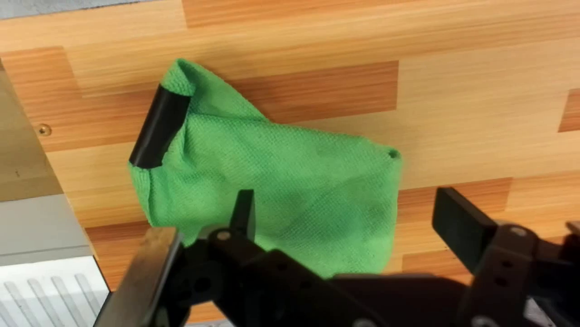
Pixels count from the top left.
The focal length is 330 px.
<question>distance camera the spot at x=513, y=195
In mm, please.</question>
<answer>It's roughly 243 millimetres from the lens.</answer>
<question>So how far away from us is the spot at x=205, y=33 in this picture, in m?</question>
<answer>About 0.184 metres.</answer>
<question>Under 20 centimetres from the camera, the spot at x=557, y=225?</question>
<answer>No.</answer>
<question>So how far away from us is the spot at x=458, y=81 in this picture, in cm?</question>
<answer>The camera is 20.3 centimetres from the spot at x=458, y=81.</answer>
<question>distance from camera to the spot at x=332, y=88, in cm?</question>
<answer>Roughly 20.1 centimetres from the viewpoint.</answer>
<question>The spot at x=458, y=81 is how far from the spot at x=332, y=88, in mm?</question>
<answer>Just about 77 millimetres.</answer>
